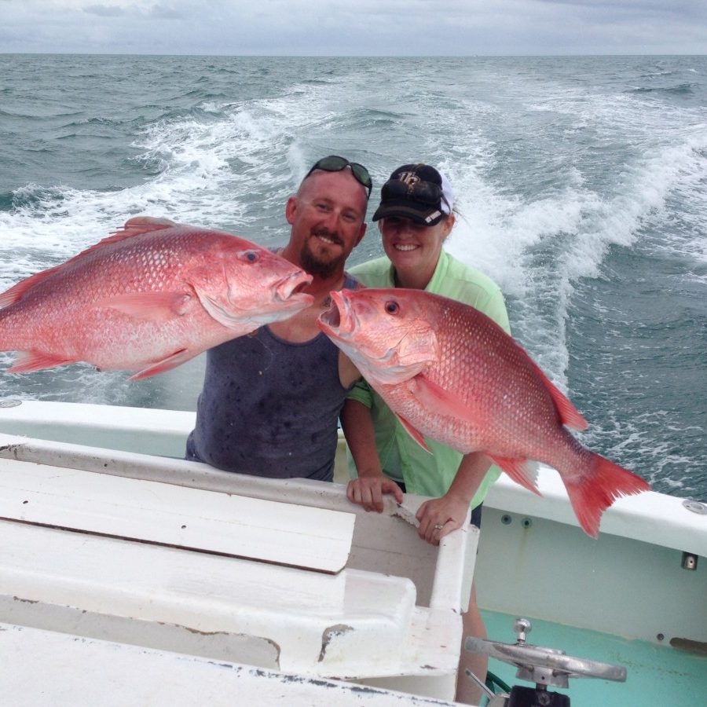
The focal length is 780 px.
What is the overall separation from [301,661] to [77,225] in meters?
10.2

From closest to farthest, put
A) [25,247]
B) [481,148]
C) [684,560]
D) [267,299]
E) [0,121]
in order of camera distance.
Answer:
1. [267,299]
2. [684,560]
3. [25,247]
4. [481,148]
5. [0,121]

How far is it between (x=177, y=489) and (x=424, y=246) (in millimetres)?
1080

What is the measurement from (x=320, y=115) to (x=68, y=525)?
676 inches

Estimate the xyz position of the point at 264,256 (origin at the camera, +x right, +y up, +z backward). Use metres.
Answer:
(-0.21, 0.22, -1.80)

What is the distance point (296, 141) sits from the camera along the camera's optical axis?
14727 mm

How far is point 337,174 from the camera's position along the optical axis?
2.51m

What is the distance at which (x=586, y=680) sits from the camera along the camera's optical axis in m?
3.29

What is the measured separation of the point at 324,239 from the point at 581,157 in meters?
12.0

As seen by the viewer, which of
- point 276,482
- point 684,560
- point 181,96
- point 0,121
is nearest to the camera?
point 276,482

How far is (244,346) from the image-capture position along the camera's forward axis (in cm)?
247

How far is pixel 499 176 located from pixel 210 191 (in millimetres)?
4657

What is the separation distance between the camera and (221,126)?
18.4 metres

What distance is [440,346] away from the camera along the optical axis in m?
1.97

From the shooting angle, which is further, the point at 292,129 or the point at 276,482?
the point at 292,129

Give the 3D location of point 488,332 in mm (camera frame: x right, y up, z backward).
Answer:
(349, 54, -2025)

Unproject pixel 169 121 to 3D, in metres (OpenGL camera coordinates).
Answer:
(-4.59, 5.79, -19.50)

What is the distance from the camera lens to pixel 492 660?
3.48 m

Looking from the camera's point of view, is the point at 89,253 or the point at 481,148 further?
the point at 481,148

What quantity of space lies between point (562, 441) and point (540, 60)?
56717mm

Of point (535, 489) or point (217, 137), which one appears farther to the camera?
point (217, 137)

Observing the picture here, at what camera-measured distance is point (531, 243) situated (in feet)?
31.3

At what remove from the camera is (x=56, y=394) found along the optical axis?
239 inches
